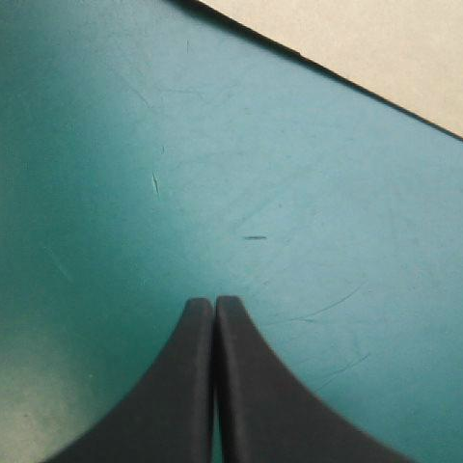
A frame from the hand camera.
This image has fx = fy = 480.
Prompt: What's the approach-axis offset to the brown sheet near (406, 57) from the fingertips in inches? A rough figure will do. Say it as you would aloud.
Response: Five inches.

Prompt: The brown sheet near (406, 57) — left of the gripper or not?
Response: No.

